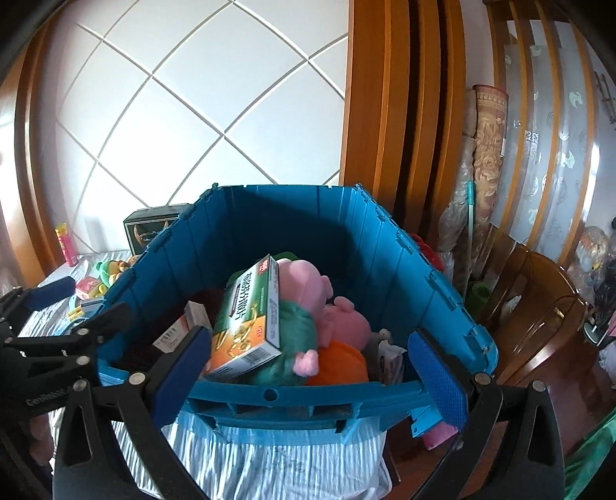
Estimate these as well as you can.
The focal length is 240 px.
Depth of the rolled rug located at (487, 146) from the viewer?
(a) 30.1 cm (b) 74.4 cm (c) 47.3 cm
(b) 74.4 cm
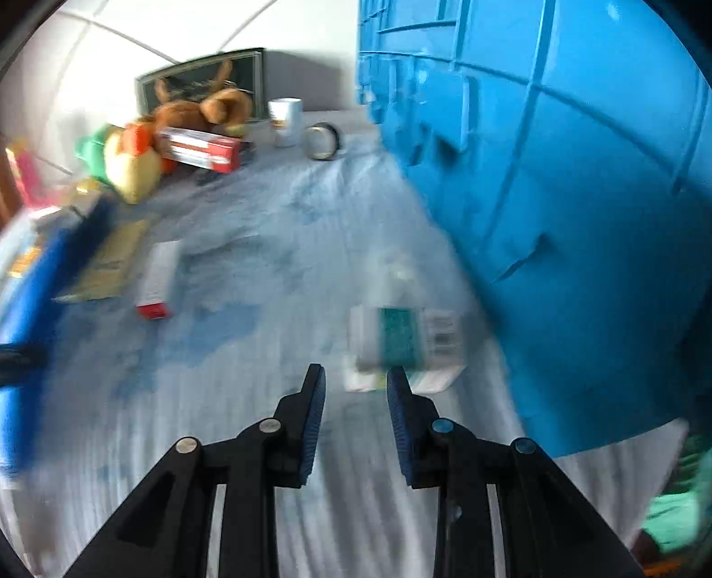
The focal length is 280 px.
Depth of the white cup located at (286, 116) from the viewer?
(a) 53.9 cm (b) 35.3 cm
(b) 35.3 cm
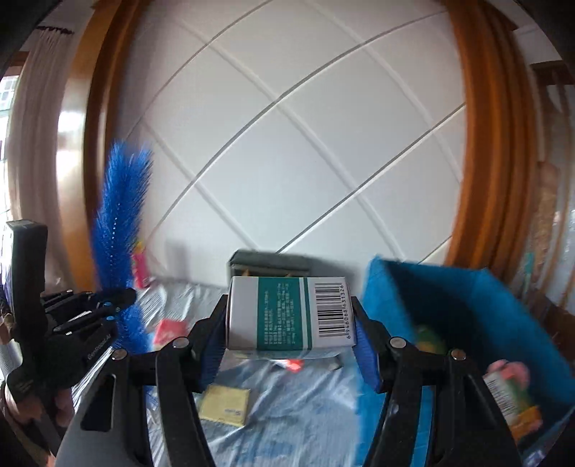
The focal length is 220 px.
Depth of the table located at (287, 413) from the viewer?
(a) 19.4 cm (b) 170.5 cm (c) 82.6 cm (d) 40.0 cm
(d) 40.0 cm
